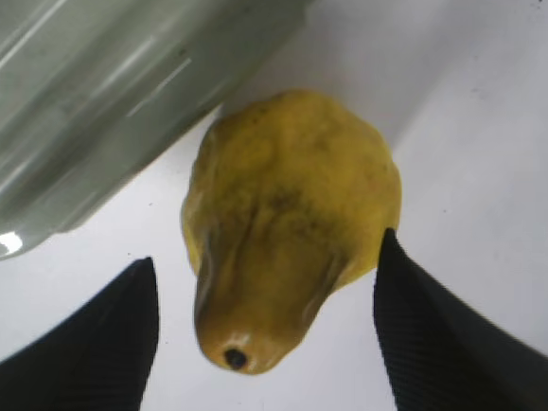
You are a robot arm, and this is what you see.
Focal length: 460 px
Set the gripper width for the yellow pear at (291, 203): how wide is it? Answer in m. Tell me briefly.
The yellow pear at (291, 203) has a width of 0.071 meters.
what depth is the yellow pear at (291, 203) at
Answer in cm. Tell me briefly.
The yellow pear at (291, 203) is at a depth of 12.1 centimeters.
